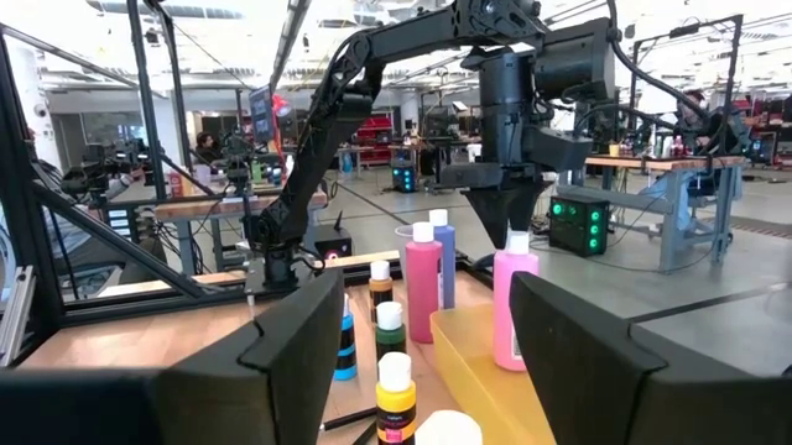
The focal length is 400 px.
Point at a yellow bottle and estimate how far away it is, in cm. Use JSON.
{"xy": [397, 424], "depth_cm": 32.9}
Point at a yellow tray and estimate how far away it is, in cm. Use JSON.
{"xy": [477, 383], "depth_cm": 35.3}
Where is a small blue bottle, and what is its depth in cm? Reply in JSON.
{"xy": [447, 267], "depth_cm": 57.0}
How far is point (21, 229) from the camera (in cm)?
60.1
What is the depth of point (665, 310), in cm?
240.2
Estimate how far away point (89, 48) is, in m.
4.229
